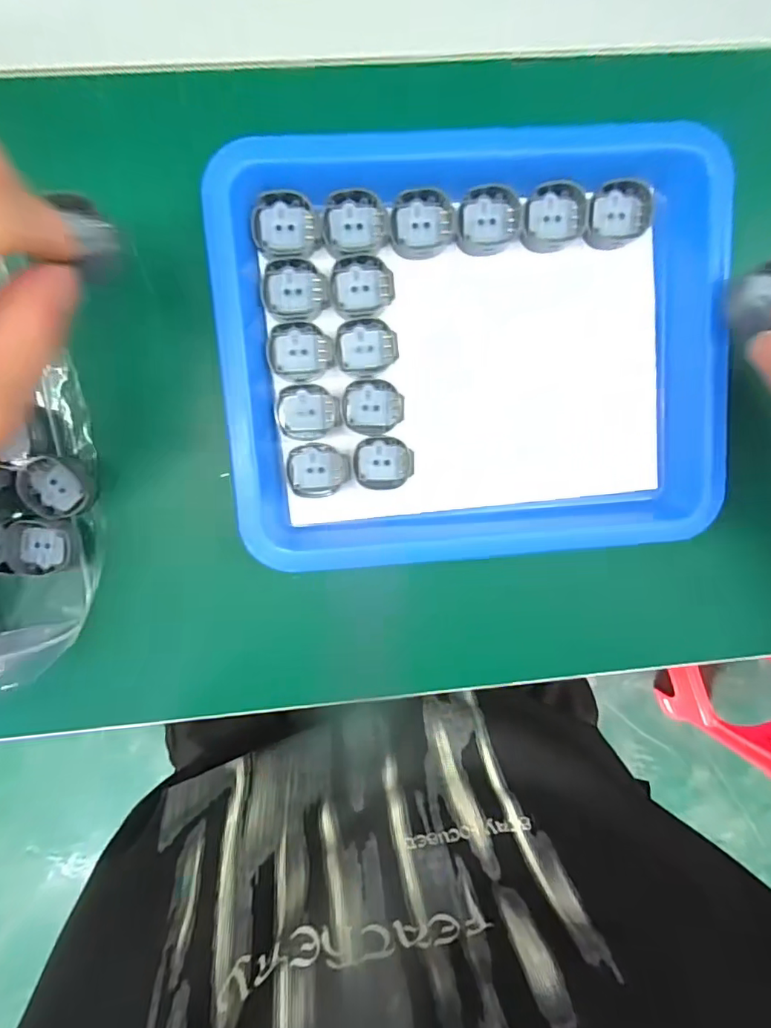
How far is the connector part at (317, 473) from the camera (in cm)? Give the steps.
Opposite edges: (286, 470), (349, 470)
Physical span ≈ 2.9 cm
Span in the image = 349 − 286 = 63 px
Focal length ≈ 510 px
Depth = focal length × physical span / span in the image = 510 × 2.9 / 63 = 23.5 cm
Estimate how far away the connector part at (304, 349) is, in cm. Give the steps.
Opposite edges: (268, 352), (333, 352)
Physical span ≈ 2.9 cm
Span in the image = 333 − 268 = 65 px
Depth = focal length × physical span / span in the image = 510 × 2.9 / 65 = 22.8 cm
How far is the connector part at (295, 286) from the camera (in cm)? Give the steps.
Opposite edges: (261, 290), (327, 290)
Physical span ≈ 2.9 cm
Span in the image = 327 − 261 = 66 px
Depth = focal length × physical span / span in the image = 510 × 2.9 / 66 = 22.4 cm
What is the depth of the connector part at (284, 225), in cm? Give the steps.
Opposite edges: (283, 191), (283, 258)
Physical span ≈ 2.9 cm
Span in the image = 258 − 191 = 67 px
Depth = focal length × physical span / span in the image = 510 × 2.9 / 67 = 22.1 cm
